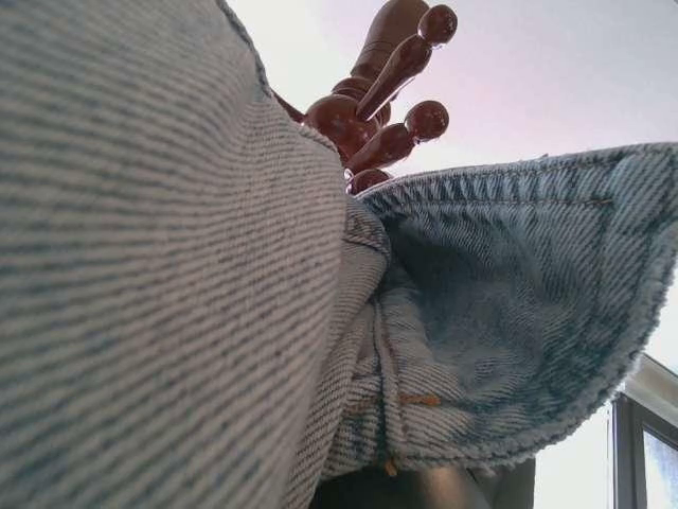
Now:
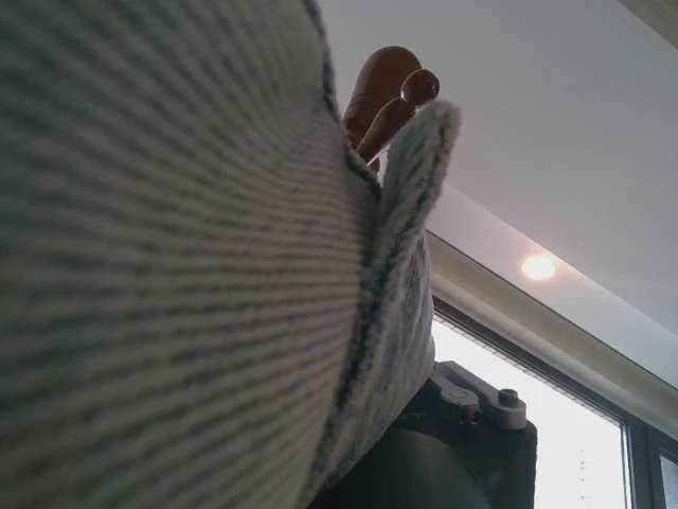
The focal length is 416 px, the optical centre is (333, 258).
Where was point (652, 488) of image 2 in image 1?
[633, 461]
